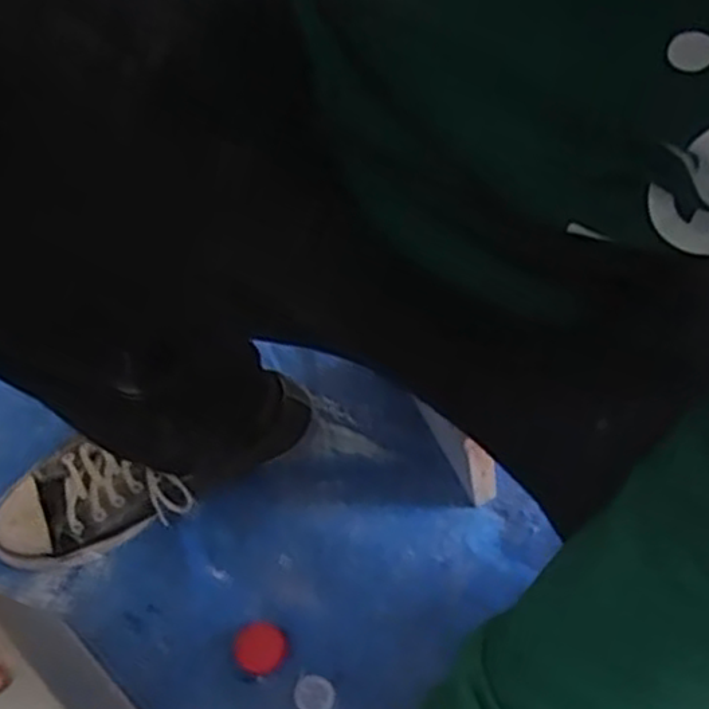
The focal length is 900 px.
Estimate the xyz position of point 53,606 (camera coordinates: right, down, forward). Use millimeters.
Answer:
(-251, 211, 745)

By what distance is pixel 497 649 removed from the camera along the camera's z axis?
1.259 feet

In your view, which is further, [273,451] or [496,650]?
[273,451]

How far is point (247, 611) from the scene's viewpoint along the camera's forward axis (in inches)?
28.27

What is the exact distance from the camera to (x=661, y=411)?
1.313 ft

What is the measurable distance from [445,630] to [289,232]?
1.264 ft

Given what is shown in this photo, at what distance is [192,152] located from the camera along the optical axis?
442mm

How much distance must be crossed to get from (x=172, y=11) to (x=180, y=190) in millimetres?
80

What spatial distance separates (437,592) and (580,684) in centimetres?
37.6

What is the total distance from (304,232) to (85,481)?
39.1cm

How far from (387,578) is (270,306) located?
1.120 ft

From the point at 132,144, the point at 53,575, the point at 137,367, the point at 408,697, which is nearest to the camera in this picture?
the point at 132,144

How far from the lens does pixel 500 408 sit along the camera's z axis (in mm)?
445

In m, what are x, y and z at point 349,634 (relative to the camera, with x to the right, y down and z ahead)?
(-0.003, 0.224, 0.705)

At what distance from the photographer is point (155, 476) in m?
0.721

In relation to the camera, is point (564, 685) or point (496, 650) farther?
point (496, 650)

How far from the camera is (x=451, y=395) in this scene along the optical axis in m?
0.453

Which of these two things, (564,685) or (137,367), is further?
(137,367)

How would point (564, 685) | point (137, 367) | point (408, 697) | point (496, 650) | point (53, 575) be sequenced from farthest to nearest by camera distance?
point (53, 575) → point (408, 697) → point (137, 367) → point (496, 650) → point (564, 685)

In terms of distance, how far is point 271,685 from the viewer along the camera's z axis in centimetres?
69.4

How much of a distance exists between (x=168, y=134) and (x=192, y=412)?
261 millimetres

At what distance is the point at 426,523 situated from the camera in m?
0.733

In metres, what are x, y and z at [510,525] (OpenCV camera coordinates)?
(0.128, 0.140, 0.723)
